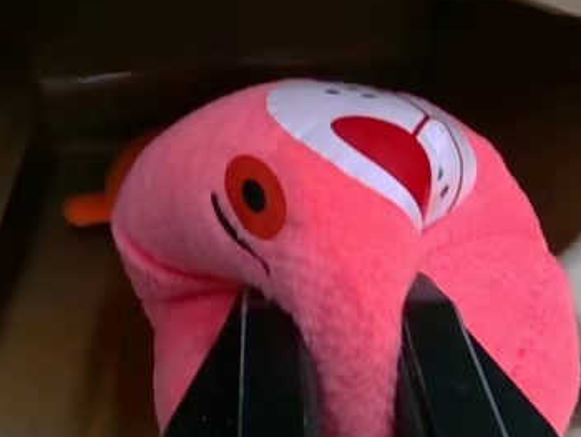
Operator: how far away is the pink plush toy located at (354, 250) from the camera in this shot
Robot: 0.074 m
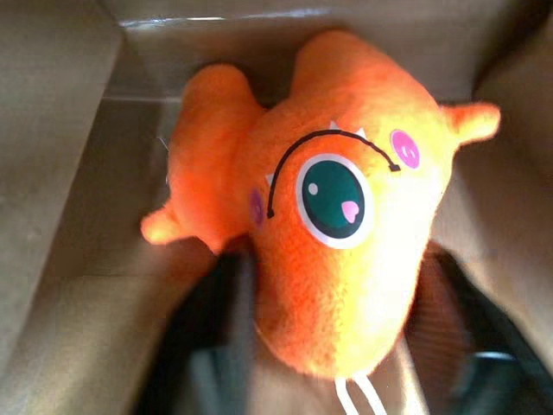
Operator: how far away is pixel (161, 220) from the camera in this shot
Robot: 0.123 m
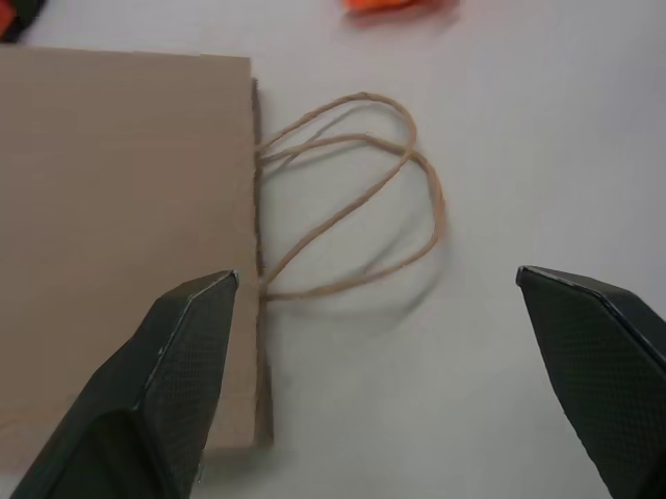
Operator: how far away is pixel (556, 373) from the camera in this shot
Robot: 0.082 m
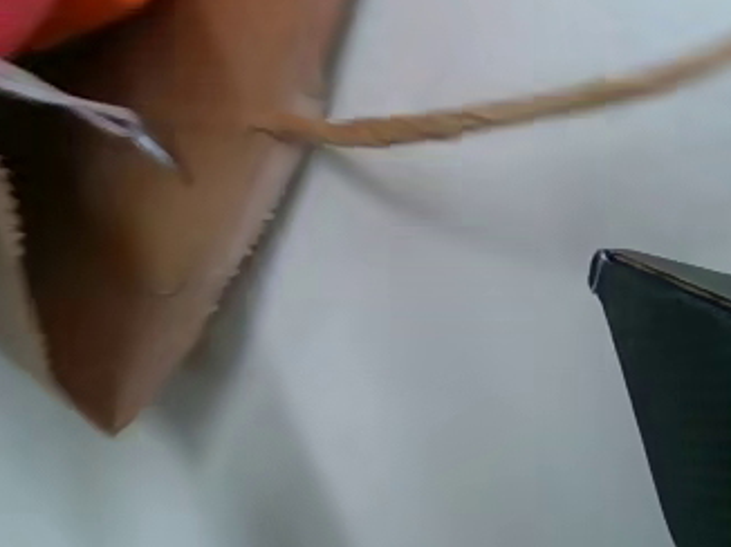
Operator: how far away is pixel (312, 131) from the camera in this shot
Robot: 0.163 m
